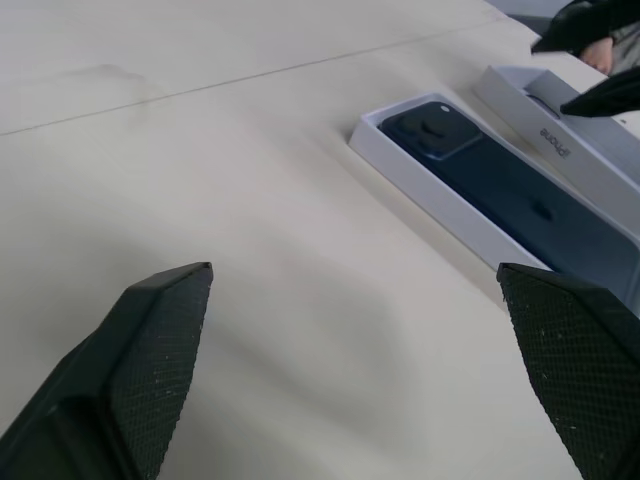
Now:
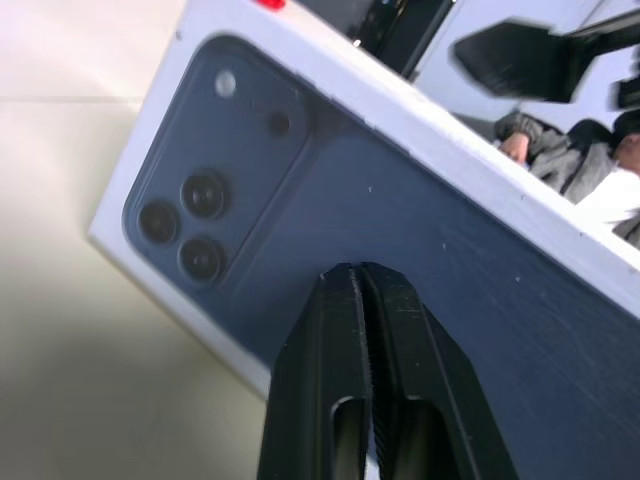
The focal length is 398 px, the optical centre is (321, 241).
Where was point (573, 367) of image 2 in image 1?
out of view
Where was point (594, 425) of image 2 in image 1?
out of view
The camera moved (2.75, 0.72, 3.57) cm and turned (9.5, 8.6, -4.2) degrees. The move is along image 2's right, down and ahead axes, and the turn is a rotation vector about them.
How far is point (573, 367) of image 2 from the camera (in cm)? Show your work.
In image 1: out of view, so can't triangulate
Depth by eye ≈ 9.4 cm
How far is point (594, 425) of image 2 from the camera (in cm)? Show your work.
In image 1: out of view, so can't triangulate
Depth by eye ≈ 9.5 cm
